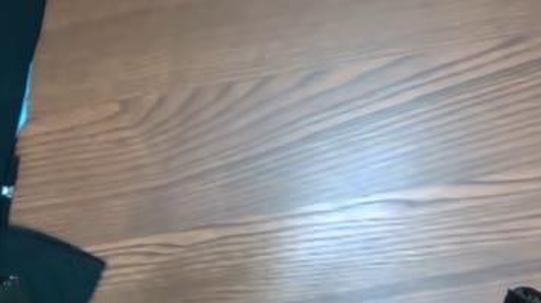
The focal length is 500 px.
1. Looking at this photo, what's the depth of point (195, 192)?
42.9cm.
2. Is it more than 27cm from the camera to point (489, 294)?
Yes.
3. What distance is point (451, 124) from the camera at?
43.5cm.
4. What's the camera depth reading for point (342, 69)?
45.0cm.
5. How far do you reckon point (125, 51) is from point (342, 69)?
20.2cm.
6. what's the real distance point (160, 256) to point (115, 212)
5.6cm.
